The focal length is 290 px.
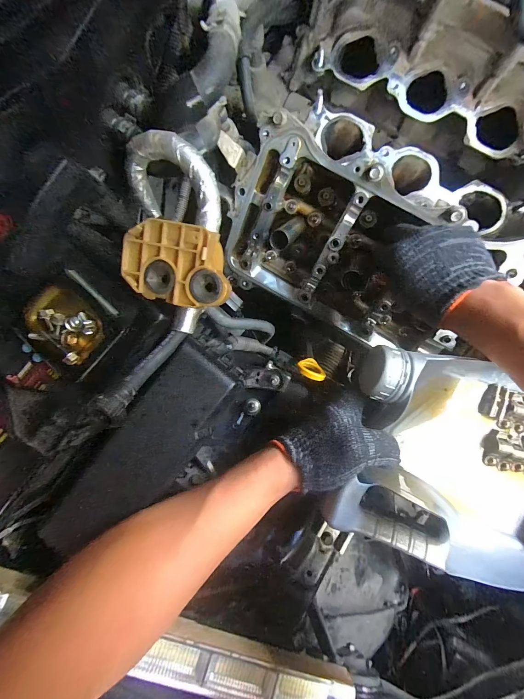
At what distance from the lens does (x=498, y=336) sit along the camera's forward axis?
10.08 inches

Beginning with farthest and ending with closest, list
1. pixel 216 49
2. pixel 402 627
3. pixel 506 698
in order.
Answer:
pixel 402 627 > pixel 506 698 > pixel 216 49

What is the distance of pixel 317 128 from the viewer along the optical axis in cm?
40.8

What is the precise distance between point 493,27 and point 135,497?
0.647 m

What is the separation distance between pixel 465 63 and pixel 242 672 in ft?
2.504

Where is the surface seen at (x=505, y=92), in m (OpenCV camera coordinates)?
(0.319, -0.336, 0.380)

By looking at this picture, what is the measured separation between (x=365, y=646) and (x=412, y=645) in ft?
0.353

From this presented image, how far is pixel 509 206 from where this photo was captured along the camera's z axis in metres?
0.395

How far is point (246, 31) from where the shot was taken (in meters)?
0.346

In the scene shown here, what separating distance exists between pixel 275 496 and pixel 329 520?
0.187ft

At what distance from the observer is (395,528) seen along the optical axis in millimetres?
287

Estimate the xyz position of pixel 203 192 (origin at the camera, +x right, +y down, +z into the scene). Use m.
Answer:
(-0.049, -0.130, 0.242)

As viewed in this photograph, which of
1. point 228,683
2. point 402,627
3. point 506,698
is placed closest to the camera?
point 228,683

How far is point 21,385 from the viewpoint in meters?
0.255

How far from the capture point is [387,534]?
0.935 ft

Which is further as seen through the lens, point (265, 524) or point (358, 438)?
point (265, 524)

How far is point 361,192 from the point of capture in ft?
1.175

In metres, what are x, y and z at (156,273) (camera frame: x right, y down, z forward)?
(-0.086, -0.062, 0.238)

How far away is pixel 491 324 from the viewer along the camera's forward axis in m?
0.258

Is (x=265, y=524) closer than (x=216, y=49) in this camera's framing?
No

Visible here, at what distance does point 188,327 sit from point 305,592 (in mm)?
322

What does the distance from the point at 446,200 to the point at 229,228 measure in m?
0.304

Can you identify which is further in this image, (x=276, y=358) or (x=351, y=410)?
(x=276, y=358)
